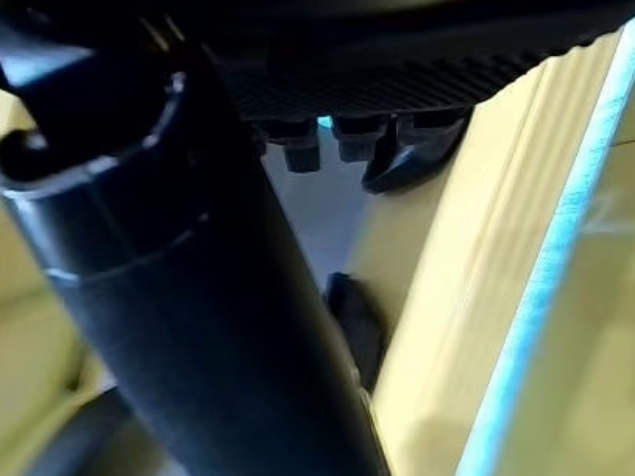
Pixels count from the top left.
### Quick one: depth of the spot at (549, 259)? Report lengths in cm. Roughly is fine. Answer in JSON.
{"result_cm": 17}

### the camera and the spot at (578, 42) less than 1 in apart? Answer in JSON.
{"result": false}

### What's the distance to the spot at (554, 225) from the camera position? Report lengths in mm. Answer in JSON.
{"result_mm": 165}

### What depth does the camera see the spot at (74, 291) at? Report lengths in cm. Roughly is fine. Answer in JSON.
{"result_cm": 6}

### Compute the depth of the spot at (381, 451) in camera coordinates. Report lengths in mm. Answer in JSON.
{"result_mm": 84}

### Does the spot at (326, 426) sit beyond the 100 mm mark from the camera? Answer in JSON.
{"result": false}

